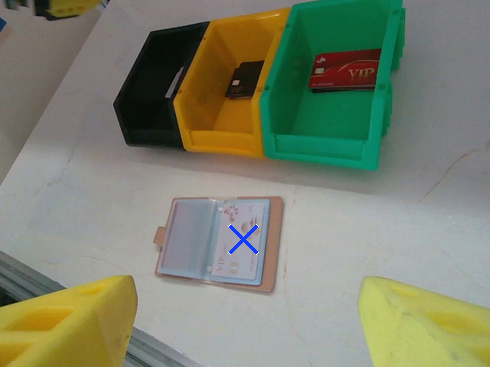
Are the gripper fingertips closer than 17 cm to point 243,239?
Nope
